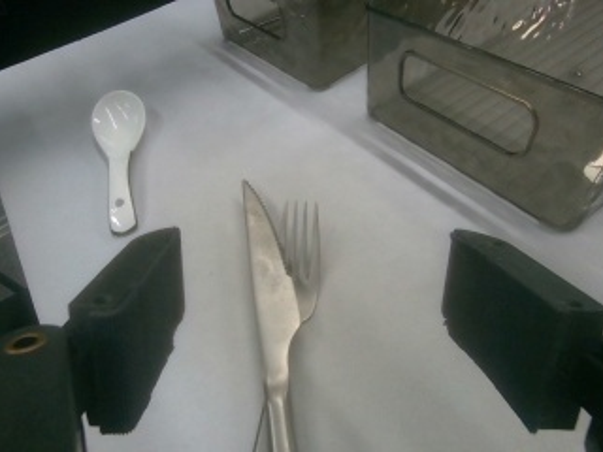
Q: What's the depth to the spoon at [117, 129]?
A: About 12.1 in from the camera.
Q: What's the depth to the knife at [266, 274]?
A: About 7.9 in from the camera.
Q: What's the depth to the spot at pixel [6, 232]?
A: About 44.8 in from the camera.
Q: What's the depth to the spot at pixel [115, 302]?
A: About 2.6 in from the camera.
